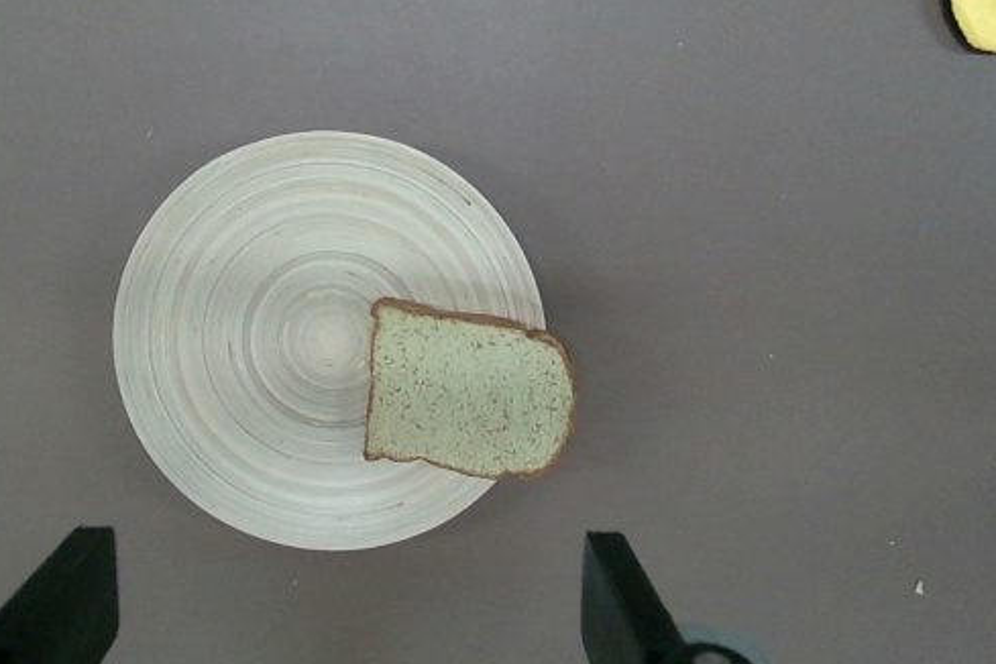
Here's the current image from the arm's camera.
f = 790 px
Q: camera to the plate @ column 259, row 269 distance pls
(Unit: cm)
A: 56 cm
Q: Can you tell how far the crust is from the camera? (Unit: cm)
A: 55 cm
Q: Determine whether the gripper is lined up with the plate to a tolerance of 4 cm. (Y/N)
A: N
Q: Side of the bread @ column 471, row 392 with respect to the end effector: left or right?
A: Right
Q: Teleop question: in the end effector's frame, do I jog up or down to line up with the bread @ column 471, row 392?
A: Down
